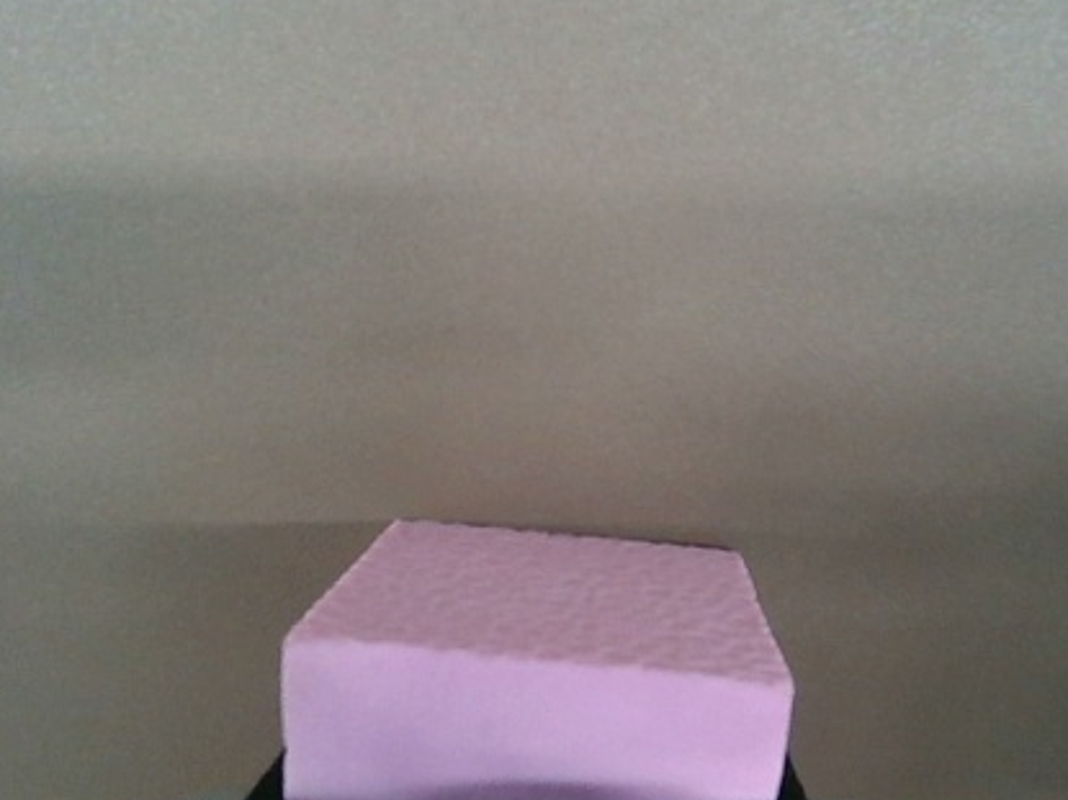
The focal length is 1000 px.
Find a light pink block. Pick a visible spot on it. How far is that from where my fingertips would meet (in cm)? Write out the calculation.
Where the fingertips would meet: at (545, 771), depth ≈ 16.4 cm
Light pink block: at (539, 718), depth ≈ 11.1 cm
Forward = object depth - fingertip depth = 11.1 - 16.4 = -5.3 cm
Right of the fingertips ≈ 0.3 cm
Down from the fingertips ≈ -2.6 cm
Distance = sqrt(forward^2 + right^2 + down^2) = sqrt((-5.3)^2 + 0.3^2 + (-2.6)^2) = 5.9 cm
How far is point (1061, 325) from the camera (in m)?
0.159
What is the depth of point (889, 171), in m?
0.151
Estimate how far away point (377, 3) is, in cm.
14.2
